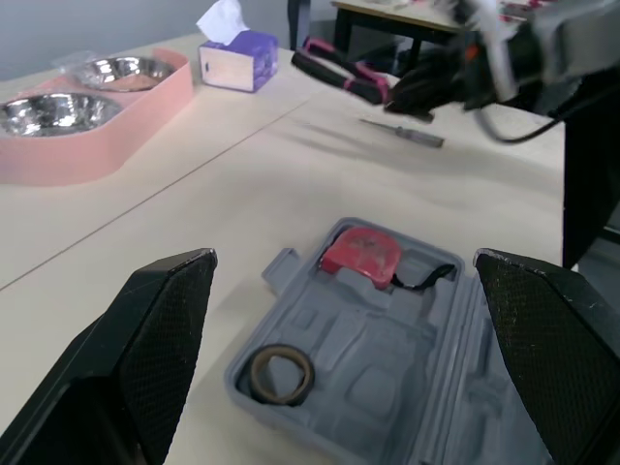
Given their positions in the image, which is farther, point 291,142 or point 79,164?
point 291,142

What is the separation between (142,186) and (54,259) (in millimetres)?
122

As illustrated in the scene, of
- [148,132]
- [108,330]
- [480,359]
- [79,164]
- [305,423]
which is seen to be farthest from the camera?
[148,132]

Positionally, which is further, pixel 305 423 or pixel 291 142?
pixel 291 142

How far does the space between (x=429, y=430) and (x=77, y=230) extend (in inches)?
13.31

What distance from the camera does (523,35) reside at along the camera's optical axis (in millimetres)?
322

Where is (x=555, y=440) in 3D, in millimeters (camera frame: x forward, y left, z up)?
(69, -45, -39)

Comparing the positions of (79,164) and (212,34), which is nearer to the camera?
(79,164)

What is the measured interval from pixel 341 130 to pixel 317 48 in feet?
0.583

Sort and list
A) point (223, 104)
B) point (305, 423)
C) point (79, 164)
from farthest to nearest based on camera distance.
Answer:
1. point (223, 104)
2. point (79, 164)
3. point (305, 423)

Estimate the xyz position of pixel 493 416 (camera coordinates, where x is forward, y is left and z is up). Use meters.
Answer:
(0.239, -0.116, -0.117)

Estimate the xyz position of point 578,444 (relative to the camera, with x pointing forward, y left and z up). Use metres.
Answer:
(0.063, -0.045, -0.036)

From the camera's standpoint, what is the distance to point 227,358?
0.860 ft

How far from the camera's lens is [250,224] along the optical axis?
37.9 cm

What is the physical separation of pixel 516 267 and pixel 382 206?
33.9 cm

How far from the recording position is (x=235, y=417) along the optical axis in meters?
0.232

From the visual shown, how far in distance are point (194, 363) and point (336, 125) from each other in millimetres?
519

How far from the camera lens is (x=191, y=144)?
1.609 ft

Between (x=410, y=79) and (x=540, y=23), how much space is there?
0.114 m

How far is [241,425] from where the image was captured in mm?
229

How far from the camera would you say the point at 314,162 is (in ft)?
1.573

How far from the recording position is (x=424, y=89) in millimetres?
368

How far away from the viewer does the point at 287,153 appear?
49.2cm
